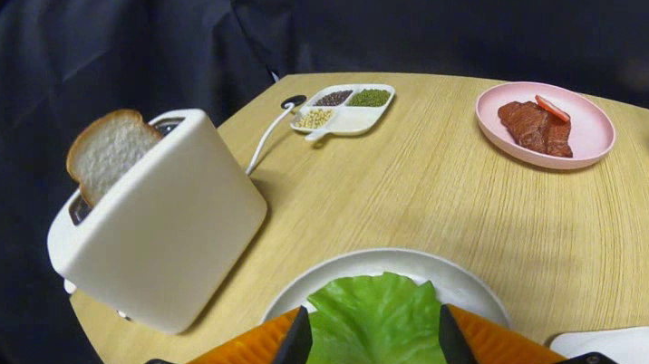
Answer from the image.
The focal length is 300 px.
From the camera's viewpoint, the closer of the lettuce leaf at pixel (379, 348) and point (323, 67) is the lettuce leaf at pixel (379, 348).
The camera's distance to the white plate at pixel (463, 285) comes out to 20 cm.
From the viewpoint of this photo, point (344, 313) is 21 cm away.
